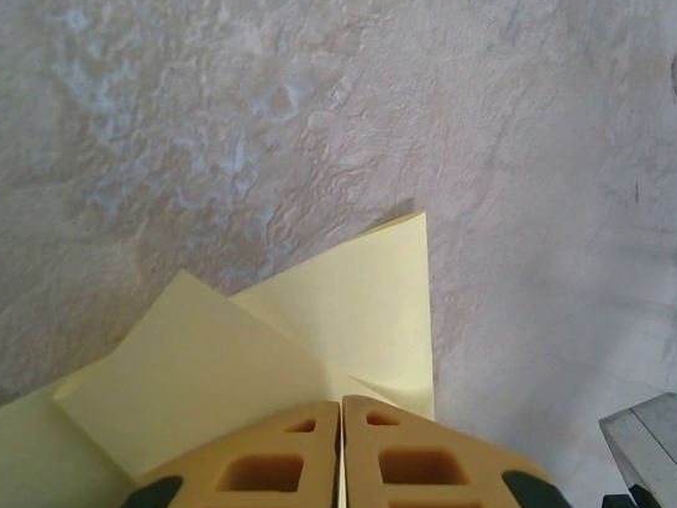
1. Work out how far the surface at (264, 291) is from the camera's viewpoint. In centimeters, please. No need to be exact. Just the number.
8
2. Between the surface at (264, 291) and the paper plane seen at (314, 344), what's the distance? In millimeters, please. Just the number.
16
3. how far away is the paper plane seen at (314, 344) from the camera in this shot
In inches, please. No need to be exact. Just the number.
3
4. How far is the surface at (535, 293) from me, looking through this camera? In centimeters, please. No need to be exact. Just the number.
16
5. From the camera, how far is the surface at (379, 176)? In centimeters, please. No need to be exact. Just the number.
10
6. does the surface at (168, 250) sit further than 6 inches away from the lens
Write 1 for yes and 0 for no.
0
